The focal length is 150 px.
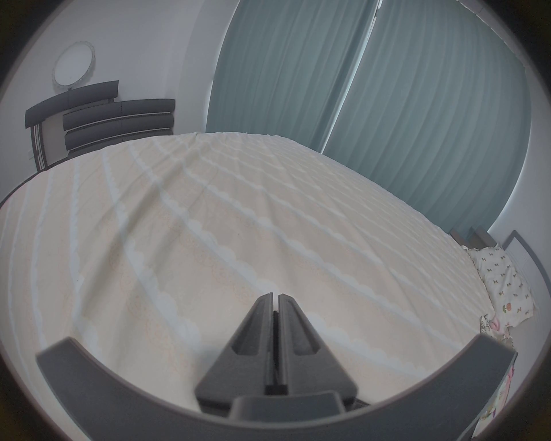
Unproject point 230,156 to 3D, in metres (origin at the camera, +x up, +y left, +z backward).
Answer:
(0.178, 0.122, -0.386)

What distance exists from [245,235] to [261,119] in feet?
5.05

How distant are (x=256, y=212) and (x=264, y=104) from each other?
151.4cm

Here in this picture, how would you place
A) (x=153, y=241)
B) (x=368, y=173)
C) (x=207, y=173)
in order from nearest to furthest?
(x=153, y=241) → (x=207, y=173) → (x=368, y=173)

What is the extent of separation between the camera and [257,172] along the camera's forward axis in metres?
0.35

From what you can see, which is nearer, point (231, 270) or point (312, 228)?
point (231, 270)

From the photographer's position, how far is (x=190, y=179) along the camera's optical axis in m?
0.24

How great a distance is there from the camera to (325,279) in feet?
0.54

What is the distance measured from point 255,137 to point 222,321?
0.77 metres

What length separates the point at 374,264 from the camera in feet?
0.69

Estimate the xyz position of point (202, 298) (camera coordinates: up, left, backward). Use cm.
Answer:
(-6.7, 6.2, -11.2)

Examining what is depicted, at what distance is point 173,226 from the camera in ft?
0.52

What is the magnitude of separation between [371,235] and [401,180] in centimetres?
110.9

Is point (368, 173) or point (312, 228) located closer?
point (312, 228)

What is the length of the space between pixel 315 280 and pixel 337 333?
0.06 metres

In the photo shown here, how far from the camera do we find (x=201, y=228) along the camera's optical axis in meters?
0.17

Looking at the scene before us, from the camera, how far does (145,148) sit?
29.4 cm

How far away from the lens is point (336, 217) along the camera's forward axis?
28.8cm

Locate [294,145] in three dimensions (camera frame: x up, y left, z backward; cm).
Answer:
(43.5, -11.6, -81.4)

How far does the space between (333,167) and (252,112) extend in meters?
1.19

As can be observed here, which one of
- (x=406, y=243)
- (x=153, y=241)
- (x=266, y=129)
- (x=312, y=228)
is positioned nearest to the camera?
(x=153, y=241)

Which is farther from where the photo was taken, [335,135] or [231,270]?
[335,135]

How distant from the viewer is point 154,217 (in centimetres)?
15.6
